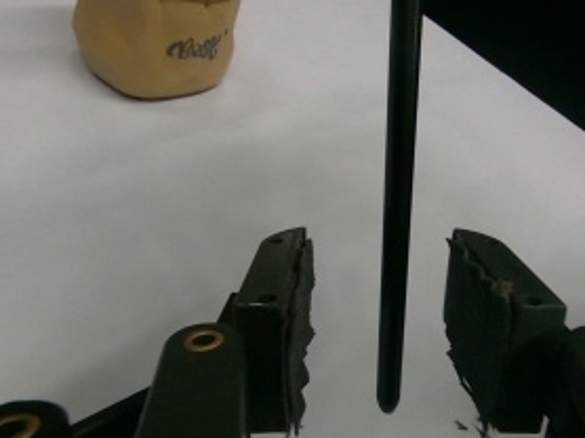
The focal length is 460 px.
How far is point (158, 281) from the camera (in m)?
0.183
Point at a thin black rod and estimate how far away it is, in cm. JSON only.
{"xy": [400, 47], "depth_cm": 7.3}
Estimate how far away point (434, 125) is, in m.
0.357
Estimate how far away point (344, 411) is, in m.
0.178
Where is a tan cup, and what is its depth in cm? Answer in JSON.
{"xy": [154, 43], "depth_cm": 22.2}
